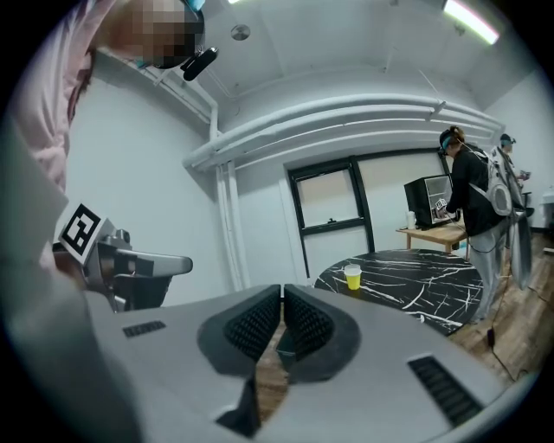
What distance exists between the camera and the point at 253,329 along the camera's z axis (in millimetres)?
68

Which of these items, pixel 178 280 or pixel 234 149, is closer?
pixel 178 280

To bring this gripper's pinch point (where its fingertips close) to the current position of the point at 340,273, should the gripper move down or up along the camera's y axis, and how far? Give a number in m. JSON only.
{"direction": "down", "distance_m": 0.256}

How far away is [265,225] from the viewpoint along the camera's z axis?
162.5 centimetres

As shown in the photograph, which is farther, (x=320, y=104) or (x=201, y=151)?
(x=201, y=151)

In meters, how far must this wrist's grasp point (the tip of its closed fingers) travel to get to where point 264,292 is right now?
0.016

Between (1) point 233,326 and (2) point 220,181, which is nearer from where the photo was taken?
(1) point 233,326

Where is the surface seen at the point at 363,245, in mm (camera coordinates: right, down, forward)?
(1104, 349, 1596)

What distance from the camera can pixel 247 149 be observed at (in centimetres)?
136.5

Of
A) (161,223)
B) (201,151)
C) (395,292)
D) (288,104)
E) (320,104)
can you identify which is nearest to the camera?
(395,292)

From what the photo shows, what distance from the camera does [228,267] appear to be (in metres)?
1.794

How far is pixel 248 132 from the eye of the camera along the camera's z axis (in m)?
1.126

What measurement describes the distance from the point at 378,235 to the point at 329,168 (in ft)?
3.745

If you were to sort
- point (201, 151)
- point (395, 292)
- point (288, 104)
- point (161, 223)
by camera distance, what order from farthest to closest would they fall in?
point (288, 104) → point (201, 151) → point (161, 223) → point (395, 292)

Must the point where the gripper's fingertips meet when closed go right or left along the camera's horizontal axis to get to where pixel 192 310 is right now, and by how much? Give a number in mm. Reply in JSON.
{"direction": "left", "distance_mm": 43}

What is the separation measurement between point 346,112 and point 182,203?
2.034 metres

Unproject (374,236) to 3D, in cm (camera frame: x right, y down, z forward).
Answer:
(124.5, 22.9, 154.2)

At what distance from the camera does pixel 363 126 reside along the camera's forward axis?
1.249 m

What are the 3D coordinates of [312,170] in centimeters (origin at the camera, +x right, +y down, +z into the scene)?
(43.0, -68.0, 172.7)

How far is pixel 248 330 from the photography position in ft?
0.210

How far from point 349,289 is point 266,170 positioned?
1.544 m

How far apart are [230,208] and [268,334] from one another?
1.598 metres

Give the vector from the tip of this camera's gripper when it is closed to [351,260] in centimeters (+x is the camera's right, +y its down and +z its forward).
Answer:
(48.7, 23.4, 71.9)

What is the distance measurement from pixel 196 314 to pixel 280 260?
5.234 feet

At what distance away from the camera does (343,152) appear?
145.9cm

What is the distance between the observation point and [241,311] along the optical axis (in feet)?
0.202

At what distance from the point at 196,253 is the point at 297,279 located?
1.258 metres
